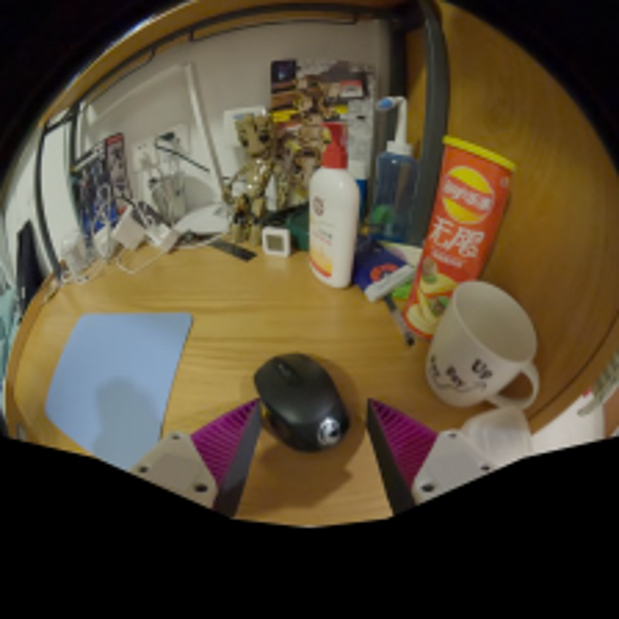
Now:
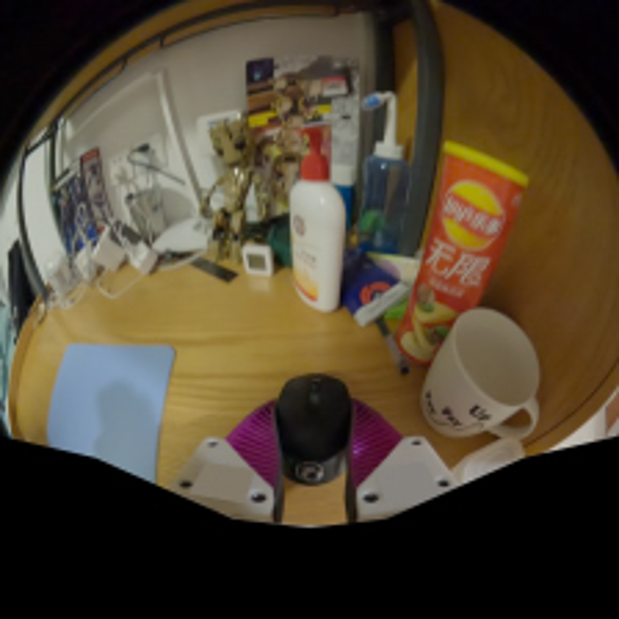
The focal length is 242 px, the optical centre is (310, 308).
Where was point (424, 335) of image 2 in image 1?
[428, 306]
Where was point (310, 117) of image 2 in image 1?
[329, 116]
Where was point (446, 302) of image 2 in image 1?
[447, 273]
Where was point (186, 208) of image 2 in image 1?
[207, 195]
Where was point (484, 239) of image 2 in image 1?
[478, 214]
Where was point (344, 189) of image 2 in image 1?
[358, 180]
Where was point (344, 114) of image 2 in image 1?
[359, 115]
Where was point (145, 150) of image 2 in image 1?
[169, 138]
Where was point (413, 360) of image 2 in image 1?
[418, 332]
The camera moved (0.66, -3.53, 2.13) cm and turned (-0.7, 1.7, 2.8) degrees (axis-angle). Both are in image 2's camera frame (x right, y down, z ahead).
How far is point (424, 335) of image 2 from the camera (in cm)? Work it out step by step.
Match in image 1: (428, 306)
Lens distortion: too large to triangulate
Depth by eye ≈ 20.8 cm
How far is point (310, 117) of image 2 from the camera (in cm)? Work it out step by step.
Match in image 1: (329, 116)
Lens distortion: too large to triangulate
Depth by eye ≈ 30.9 cm
